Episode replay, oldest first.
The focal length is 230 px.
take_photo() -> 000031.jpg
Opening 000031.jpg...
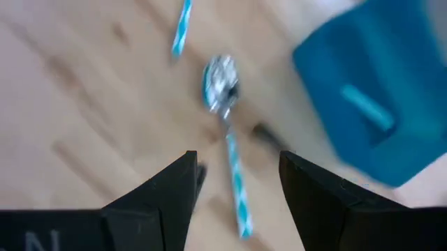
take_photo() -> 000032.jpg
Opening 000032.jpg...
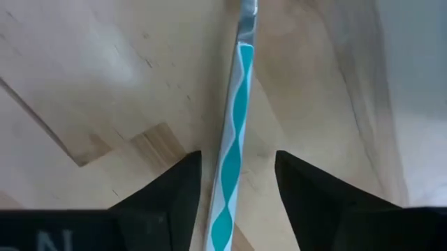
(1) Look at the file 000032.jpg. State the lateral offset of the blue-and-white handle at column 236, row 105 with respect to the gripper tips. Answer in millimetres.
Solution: left 5 mm
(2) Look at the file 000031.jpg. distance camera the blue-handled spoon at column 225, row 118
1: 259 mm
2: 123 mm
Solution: 1
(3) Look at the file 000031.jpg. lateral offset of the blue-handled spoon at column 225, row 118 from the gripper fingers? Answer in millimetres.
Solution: left 7 mm
